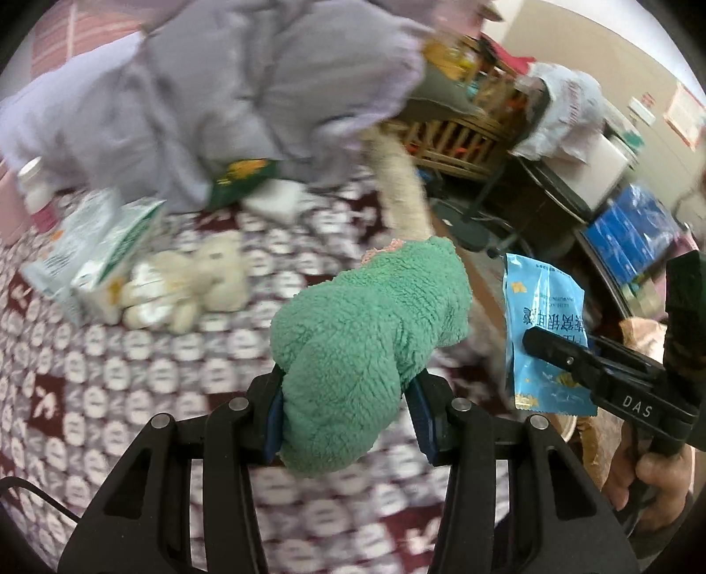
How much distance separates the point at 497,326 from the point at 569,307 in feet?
0.438

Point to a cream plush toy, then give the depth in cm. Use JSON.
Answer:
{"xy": [194, 283], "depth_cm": 18.2}

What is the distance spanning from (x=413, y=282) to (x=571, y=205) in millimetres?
1161

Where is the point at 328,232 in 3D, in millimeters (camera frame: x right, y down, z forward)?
(-21, -57, 268)

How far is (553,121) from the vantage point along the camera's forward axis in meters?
0.632

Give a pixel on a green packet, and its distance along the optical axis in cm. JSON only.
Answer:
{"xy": [243, 177], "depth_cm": 23.7}

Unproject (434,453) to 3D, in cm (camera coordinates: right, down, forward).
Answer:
(2.3, 4.4, 6.1)

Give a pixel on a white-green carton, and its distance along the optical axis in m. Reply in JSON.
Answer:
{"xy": [115, 261], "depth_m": 0.159}

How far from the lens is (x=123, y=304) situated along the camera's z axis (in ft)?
0.548

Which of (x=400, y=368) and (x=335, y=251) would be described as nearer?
(x=400, y=368)

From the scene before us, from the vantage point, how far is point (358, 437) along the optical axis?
7.5cm

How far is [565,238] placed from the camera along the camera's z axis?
43.02 inches

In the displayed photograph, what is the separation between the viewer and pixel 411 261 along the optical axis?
115mm

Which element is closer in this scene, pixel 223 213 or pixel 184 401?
pixel 184 401

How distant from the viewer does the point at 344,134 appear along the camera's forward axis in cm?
23.9

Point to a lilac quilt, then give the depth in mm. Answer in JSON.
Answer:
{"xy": [212, 97], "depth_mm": 179}

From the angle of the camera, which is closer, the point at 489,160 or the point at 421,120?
the point at 421,120

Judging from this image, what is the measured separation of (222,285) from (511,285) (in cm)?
21.2

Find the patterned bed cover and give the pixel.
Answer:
(110,375)

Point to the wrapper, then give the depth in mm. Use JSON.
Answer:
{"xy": [543, 318], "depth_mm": 155}

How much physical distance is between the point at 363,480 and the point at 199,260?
0.663 ft

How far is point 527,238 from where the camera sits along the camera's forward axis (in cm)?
124.1

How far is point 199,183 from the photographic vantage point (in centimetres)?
25.0
